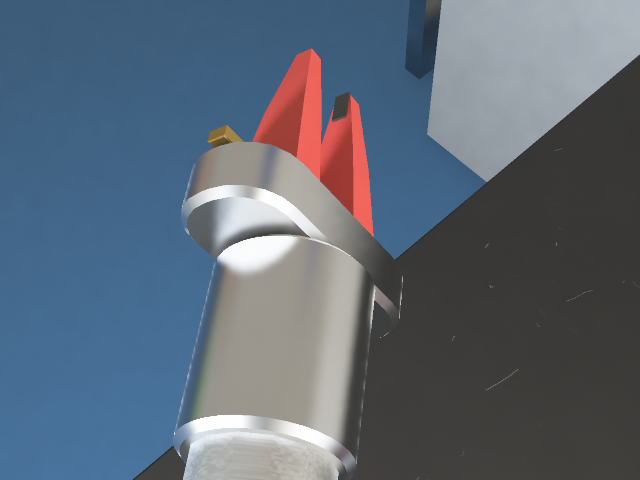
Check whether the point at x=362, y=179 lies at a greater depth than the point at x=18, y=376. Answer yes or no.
no
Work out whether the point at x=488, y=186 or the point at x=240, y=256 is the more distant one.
the point at x=488, y=186
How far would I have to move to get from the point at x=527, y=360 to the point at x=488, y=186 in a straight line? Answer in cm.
14.9 centimeters
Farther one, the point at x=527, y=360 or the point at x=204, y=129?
the point at x=204, y=129
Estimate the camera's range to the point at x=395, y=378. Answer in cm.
64.0 centimeters
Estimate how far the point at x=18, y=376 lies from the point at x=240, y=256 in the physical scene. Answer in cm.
130.1 centimeters
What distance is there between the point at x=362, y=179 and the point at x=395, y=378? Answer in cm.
27.0 centimeters
